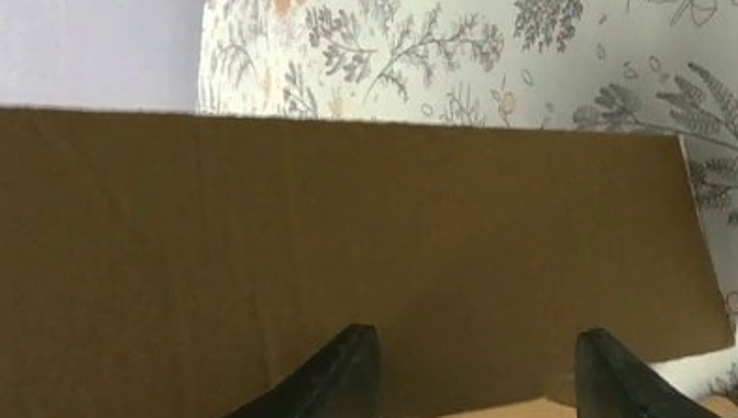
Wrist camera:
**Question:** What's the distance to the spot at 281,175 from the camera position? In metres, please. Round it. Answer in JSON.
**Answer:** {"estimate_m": 0.16}

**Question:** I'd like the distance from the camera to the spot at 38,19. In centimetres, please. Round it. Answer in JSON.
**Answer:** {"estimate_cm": 77}

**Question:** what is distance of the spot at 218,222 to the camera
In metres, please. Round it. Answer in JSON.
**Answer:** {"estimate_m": 0.15}

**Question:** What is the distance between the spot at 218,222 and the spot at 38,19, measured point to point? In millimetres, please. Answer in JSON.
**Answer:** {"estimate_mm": 697}

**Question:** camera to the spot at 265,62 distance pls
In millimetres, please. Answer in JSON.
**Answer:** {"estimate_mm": 578}

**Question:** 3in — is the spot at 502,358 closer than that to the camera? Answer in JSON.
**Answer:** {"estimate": false}

